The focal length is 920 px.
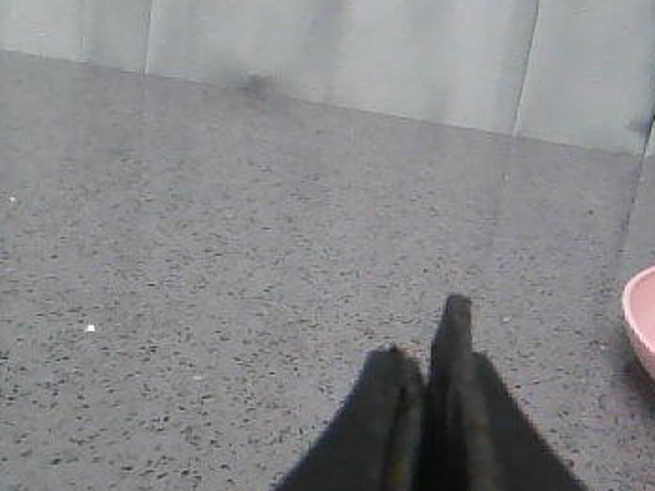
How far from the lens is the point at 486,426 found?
0.097 m

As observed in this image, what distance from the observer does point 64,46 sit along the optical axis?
0.812 meters

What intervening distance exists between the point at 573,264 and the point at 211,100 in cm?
36.4

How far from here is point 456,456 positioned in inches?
3.87

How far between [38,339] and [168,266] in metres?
0.087

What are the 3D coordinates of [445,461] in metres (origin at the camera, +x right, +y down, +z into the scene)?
(0.013, 0.024, 0.104)

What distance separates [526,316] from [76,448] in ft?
0.699

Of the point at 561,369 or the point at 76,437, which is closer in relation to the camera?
the point at 76,437

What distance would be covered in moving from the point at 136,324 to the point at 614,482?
0.625 ft

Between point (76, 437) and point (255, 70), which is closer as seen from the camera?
point (76, 437)

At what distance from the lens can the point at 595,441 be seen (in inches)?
12.91

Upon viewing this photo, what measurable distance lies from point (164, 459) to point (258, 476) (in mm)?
29

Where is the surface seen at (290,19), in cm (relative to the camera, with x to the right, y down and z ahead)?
(-3.1, -18.9, 77.5)

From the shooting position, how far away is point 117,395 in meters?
0.326

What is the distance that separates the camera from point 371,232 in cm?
50.7

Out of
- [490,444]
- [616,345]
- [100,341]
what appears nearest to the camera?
[490,444]

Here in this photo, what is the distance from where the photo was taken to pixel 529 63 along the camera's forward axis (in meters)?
0.753

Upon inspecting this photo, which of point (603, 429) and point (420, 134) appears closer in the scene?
point (603, 429)

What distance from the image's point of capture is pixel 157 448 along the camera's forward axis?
0.300 meters

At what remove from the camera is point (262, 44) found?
2.582 feet

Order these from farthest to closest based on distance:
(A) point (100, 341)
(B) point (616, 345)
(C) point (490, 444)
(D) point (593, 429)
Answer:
(B) point (616, 345) > (A) point (100, 341) > (D) point (593, 429) > (C) point (490, 444)

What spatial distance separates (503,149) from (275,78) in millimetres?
208

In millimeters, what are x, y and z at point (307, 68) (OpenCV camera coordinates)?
(-17, -151, 790)
